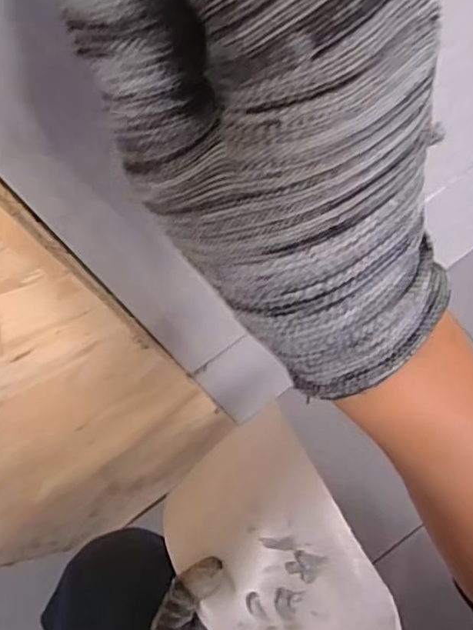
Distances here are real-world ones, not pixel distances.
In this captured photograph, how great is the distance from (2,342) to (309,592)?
303 mm

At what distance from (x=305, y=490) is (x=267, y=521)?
0.04m

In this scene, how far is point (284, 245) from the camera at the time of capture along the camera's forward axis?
129mm

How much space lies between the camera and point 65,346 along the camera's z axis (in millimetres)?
263

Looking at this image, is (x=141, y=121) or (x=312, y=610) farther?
(x=312, y=610)

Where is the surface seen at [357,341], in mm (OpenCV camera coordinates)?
(31, 7, 155)

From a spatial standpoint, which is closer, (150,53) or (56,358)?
(150,53)

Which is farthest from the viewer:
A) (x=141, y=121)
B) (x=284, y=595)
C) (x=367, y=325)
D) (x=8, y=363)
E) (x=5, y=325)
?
(x=284, y=595)

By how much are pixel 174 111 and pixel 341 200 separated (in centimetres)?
3.9

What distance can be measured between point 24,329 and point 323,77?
161mm

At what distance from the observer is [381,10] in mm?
109

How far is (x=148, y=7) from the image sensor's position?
0.379ft

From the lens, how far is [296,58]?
10.5 cm

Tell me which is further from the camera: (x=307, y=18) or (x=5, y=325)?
(x=5, y=325)

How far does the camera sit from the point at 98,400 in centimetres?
34.6

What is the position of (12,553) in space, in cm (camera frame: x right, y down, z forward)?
(-20.1, 21.4, 53.6)

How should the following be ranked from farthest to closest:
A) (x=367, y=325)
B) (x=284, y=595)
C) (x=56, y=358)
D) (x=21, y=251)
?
1. (x=284, y=595)
2. (x=56, y=358)
3. (x=21, y=251)
4. (x=367, y=325)

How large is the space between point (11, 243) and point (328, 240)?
0.331 ft

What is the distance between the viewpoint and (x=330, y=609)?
419 mm

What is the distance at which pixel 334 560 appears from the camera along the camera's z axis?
1.374 feet

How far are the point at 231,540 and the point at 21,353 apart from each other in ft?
0.80

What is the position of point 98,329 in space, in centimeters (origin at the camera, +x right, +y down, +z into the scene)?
(-6.1, 0.7, 26.9)

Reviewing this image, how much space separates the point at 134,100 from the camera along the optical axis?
4.93 inches
